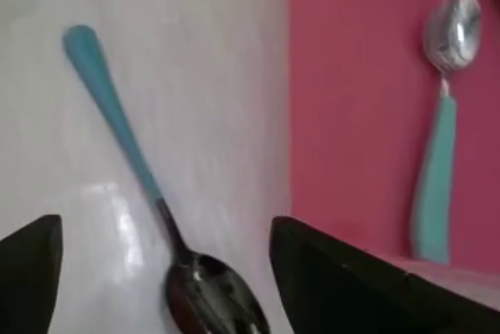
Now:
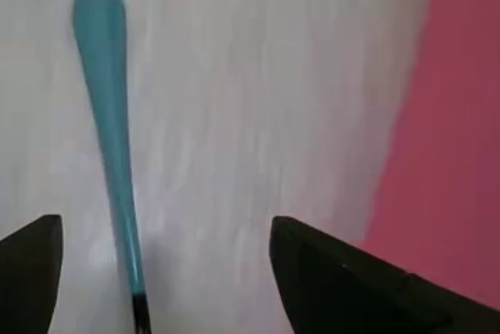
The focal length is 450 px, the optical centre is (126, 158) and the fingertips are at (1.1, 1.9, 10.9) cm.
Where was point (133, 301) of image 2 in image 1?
[157, 204]
